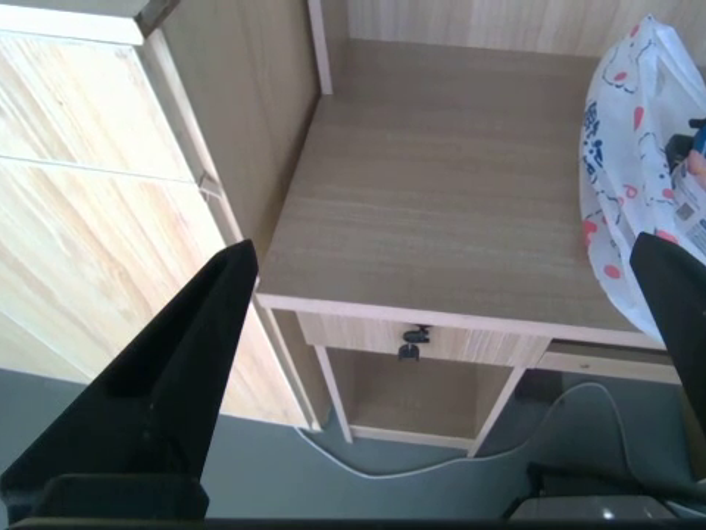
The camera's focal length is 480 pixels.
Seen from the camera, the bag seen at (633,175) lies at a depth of 436 millimetres.
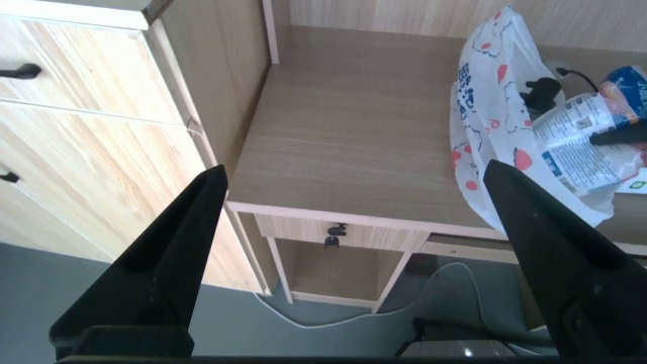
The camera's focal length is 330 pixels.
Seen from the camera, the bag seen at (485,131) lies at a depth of 450 millimetres.
